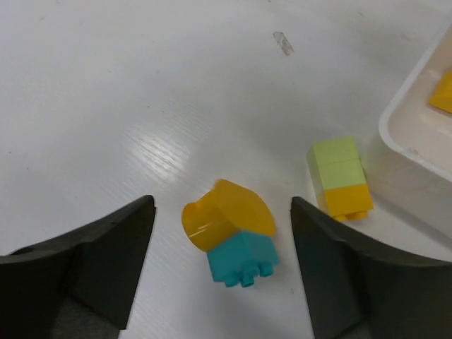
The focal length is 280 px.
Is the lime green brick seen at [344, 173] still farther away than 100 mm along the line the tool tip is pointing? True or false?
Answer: False.
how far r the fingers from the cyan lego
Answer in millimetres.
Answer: 42 mm.
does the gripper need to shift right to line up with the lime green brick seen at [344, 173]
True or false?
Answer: True.
